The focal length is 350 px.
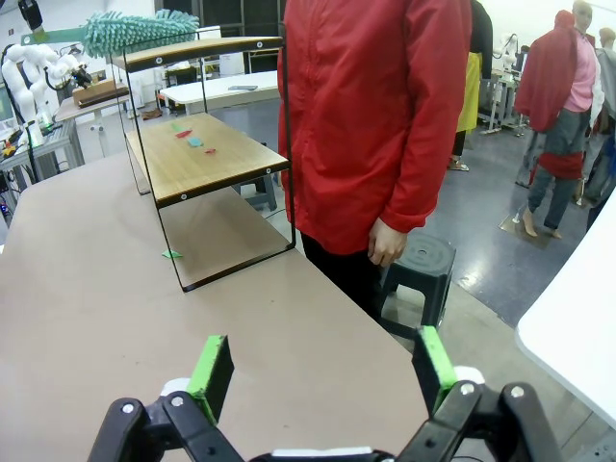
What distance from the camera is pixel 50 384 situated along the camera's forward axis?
355mm

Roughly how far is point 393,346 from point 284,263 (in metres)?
0.231

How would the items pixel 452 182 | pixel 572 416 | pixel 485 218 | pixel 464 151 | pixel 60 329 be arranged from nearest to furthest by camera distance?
pixel 60 329, pixel 572 416, pixel 485 218, pixel 452 182, pixel 464 151

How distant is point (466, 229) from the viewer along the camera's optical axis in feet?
6.865

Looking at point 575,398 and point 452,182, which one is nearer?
point 575,398

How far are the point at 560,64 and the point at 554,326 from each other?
1.822 metres

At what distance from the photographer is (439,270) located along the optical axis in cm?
118.3

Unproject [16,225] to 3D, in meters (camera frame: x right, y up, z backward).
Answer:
(-0.780, 0.038, -0.694)

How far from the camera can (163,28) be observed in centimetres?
61.8

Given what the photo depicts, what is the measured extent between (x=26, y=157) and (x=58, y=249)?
169.3cm

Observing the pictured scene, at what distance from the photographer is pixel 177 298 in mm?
502

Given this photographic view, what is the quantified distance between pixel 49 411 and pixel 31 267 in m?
0.378

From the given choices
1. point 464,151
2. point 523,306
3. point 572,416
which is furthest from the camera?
point 464,151

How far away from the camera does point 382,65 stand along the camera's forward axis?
0.521 metres

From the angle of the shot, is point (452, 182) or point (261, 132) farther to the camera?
point (261, 132)

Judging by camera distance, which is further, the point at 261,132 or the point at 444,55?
the point at 261,132

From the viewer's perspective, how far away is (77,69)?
1724 millimetres

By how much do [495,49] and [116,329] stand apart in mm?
4642

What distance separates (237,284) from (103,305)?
226mm

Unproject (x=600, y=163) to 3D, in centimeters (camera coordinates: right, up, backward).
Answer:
(239.1, 63.0, -206.4)

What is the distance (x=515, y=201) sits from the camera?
2381 millimetres

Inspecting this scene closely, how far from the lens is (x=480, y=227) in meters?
2.111

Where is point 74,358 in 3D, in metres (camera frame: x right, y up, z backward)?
(-0.334, -0.169, -0.397)
